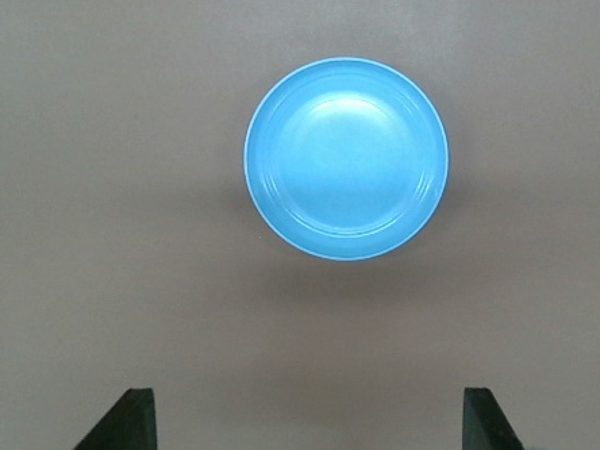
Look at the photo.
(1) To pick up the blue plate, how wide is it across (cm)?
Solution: Approximately 19.7 centimetres.
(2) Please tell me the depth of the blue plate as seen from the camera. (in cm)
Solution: Close to 52.1 centimetres.
